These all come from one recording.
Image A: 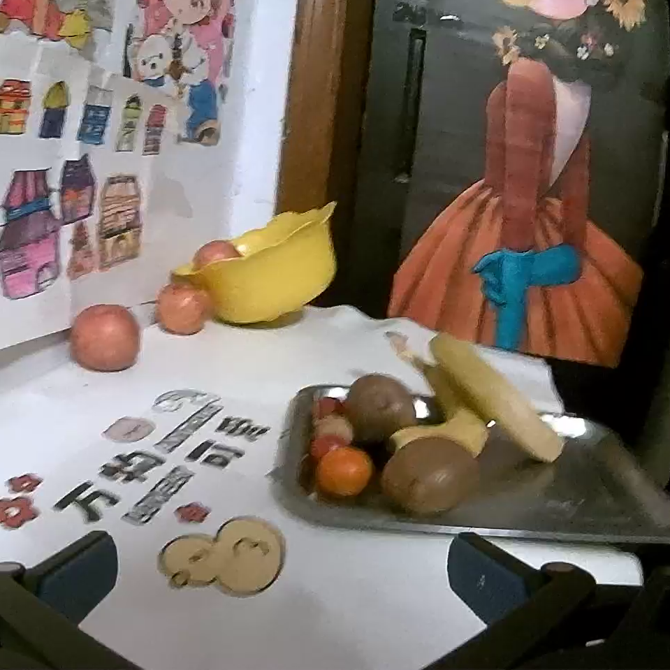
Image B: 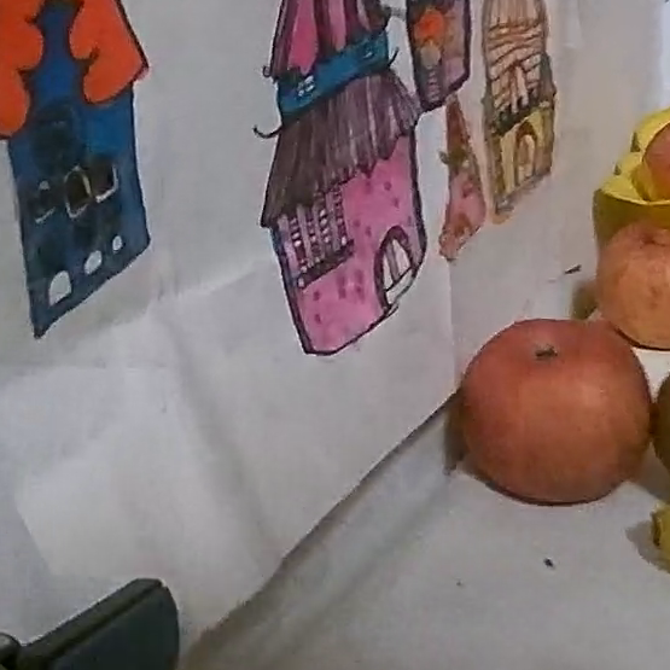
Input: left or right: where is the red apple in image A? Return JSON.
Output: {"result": "left"}
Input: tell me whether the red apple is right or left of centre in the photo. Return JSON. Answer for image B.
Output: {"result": "right"}
